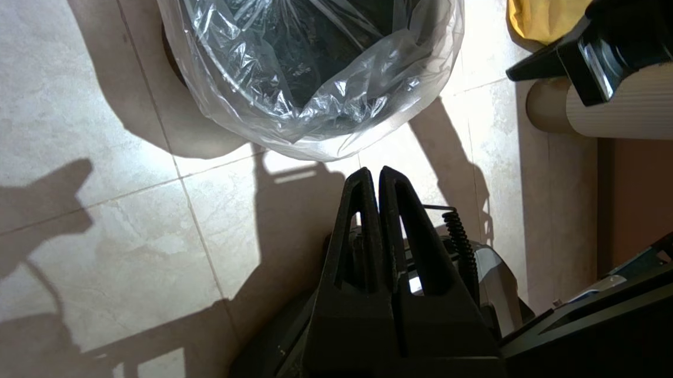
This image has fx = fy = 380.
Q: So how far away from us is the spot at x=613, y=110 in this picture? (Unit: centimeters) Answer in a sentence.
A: Looking through the camera, the spot at x=613, y=110 is about 78.5 centimeters away.
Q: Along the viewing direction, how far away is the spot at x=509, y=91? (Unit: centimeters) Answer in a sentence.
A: From the lens, the spot at x=509, y=91 is about 90.7 centimeters away.
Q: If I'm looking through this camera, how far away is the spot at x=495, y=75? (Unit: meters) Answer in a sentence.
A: Along the camera's viewing axis, the spot at x=495, y=75 is 0.875 meters out.
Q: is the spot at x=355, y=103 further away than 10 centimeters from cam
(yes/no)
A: Yes
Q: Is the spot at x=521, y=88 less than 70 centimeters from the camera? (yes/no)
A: No
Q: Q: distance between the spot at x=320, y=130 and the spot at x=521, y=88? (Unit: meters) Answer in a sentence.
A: The spot at x=521, y=88 lies at a distance from the spot at x=320, y=130 of about 0.790 meters.
